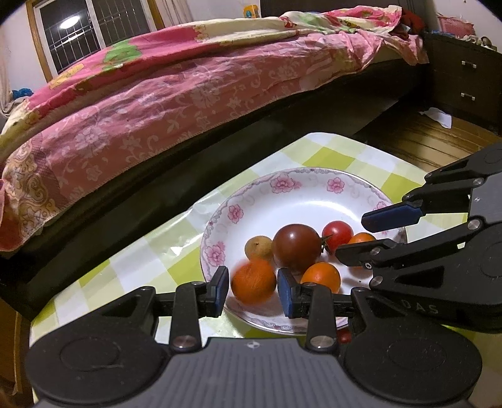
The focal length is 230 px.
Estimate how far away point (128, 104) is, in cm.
23.8
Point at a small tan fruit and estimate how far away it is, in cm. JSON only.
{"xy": [259, 247], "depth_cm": 19.7}
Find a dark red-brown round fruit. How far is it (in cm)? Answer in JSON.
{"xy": [297, 248], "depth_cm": 17.3}
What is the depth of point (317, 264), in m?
0.166
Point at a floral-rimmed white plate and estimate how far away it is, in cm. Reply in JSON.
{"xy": [314, 197], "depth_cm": 24.7}
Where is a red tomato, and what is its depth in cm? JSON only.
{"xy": [339, 233], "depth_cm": 18.5}
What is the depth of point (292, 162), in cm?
31.3
